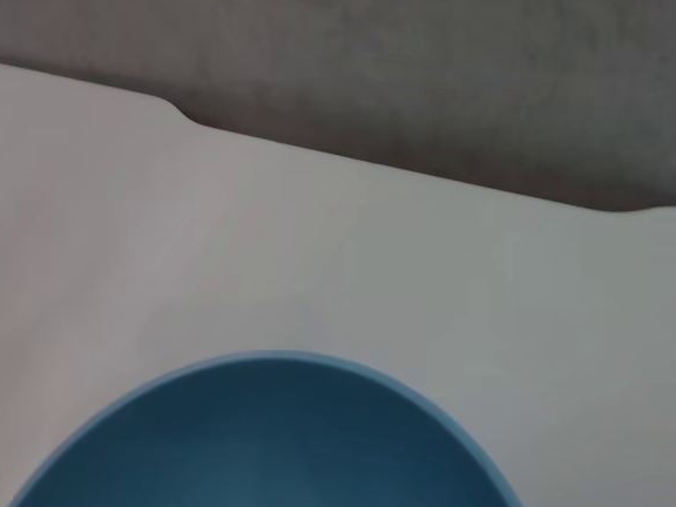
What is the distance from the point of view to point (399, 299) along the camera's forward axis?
0.424m

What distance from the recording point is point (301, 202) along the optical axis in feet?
1.619

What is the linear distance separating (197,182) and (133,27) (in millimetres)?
150

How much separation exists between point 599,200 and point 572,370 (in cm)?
17.7

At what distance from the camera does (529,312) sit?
1.361 ft

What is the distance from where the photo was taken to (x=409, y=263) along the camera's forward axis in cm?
44.7

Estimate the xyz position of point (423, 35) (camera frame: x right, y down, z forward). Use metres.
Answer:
(0.057, -0.146, 0.478)

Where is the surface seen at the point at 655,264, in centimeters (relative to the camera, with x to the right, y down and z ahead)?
(19.9, 0.7, 44.3)

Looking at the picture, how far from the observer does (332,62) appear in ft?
1.704

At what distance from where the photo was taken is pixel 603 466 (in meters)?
0.340

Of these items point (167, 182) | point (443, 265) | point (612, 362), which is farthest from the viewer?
point (167, 182)

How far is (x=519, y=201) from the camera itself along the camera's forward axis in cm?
49.0

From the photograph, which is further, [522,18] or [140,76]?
[140,76]

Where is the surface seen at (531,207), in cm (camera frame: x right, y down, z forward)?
(13.3, -3.2, 48.5)

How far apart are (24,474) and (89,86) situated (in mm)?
360

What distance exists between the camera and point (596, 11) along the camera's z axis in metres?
0.427

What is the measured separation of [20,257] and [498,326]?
299mm

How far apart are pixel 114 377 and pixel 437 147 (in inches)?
11.23

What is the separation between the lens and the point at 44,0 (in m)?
0.583

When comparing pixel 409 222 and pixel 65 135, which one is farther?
pixel 65 135

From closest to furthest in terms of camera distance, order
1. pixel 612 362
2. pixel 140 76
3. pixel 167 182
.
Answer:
pixel 612 362 < pixel 167 182 < pixel 140 76

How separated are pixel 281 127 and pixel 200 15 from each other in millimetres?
103

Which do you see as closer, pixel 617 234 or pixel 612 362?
pixel 612 362
